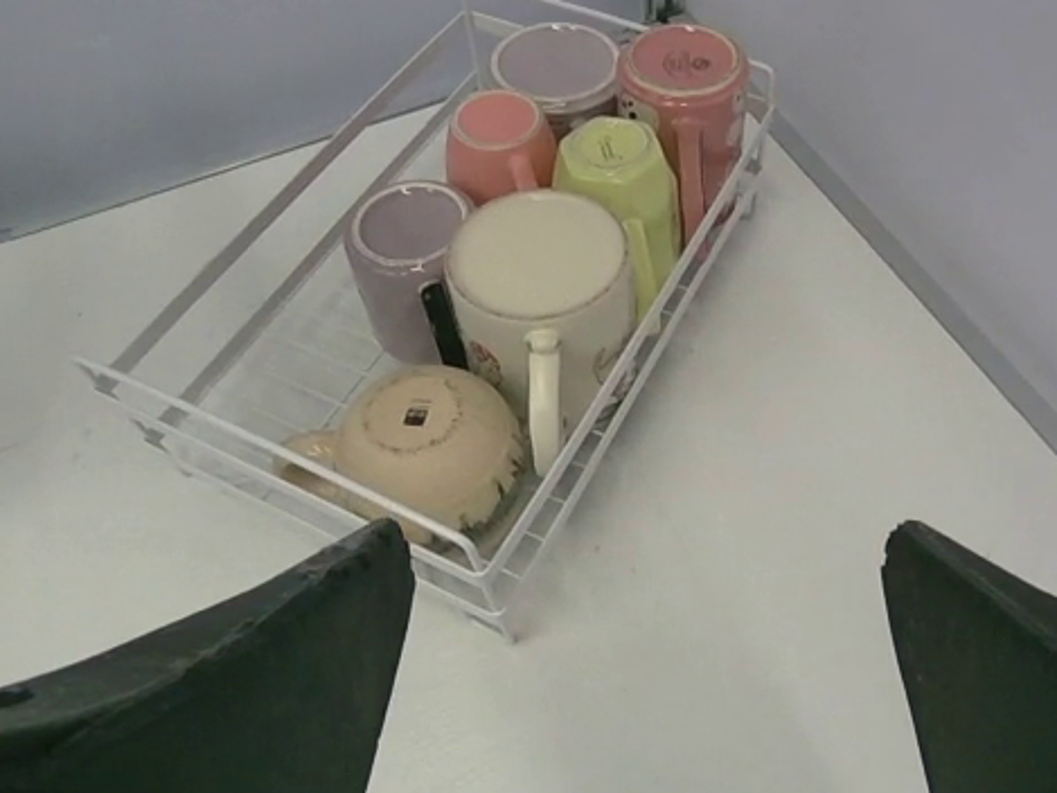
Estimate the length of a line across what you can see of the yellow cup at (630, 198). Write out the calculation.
Actual size ≈ 10.0 cm
Endpoints: (582, 125), (673, 264)
Size in pixels = sqrt((673 - 582)^2 + (264 - 125)^2) = 166 px
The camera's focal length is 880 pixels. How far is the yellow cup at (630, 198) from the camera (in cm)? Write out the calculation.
Depth = focal length * actual size / size in pixels = 880 * 10.0 / 166 = 53.0 cm
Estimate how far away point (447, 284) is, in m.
0.511
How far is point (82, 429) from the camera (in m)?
0.596
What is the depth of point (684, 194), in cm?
56.2
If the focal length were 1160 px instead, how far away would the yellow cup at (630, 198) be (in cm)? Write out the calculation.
Depth = focal length * actual size / size in pixels = 1160 * 10.0 / 166 = 69.9 cm
